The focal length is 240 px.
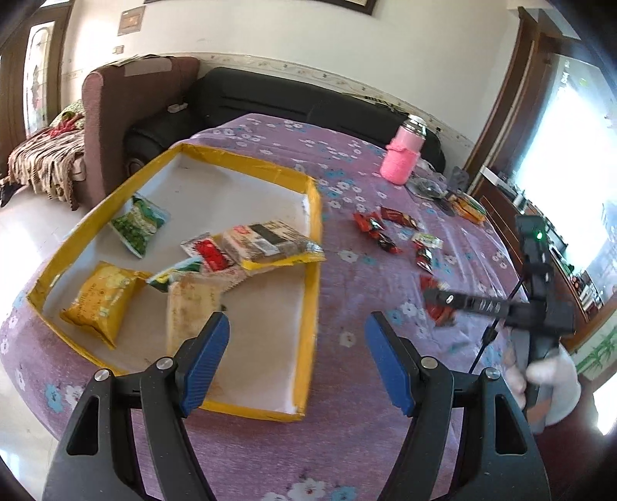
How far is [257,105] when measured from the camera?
1.358m

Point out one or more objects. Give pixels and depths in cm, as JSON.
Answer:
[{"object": "chip bags", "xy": [104, 301], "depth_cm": 13.1}]

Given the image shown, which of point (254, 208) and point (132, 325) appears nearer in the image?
point (132, 325)

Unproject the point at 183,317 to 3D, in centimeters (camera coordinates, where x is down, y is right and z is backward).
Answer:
(4.6, -8.1, -15.2)

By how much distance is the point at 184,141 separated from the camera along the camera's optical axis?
1.259 ft

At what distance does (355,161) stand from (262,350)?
561 millimetres

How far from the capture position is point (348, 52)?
3.997ft

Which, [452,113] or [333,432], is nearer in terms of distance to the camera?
[333,432]

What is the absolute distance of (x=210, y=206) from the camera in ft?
0.956

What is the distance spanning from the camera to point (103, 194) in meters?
1.042

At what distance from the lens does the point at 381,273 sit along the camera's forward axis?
0.303 meters

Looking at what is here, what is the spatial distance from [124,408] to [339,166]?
0.573 metres

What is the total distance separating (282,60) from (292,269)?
177.9 cm

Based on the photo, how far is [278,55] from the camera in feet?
4.240

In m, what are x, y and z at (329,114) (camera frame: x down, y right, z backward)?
(-0.928, 0.217, -1.388)

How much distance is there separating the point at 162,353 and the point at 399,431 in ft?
0.688

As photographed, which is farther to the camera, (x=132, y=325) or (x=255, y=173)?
(x=255, y=173)

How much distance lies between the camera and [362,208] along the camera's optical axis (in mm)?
403
